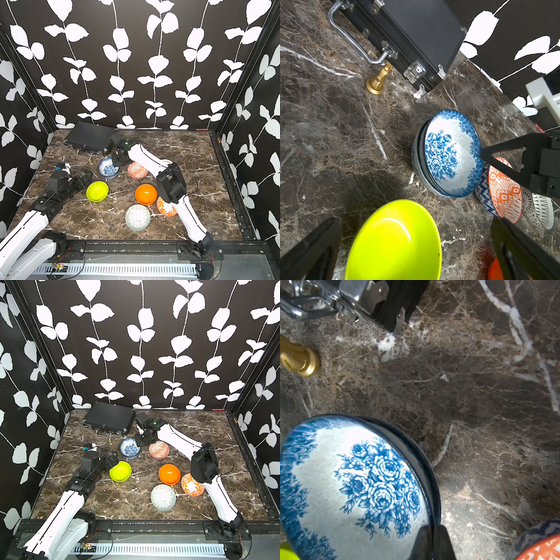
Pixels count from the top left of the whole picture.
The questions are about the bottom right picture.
What left-right shift would put the TCP in line with the blue-white floral bowl at (356, 488)?
a) 6.5 centimeters to the left
b) 6.5 centimeters to the right
-> a)
How far should the end effector advance along its axis to be level with the blue-white floral bowl at (356, 488)?
a) 8.4 centimeters
b) 5.3 centimeters
-> b)
